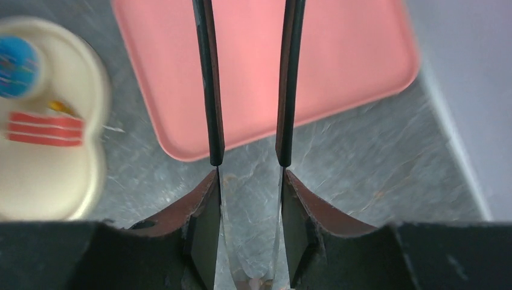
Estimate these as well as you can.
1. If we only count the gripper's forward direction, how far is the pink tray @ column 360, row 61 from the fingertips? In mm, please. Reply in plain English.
Looks like 182 millimetres.
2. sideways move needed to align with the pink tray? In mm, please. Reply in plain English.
123 millimetres right to line up with the pink tray.
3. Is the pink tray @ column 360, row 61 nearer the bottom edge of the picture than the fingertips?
No.
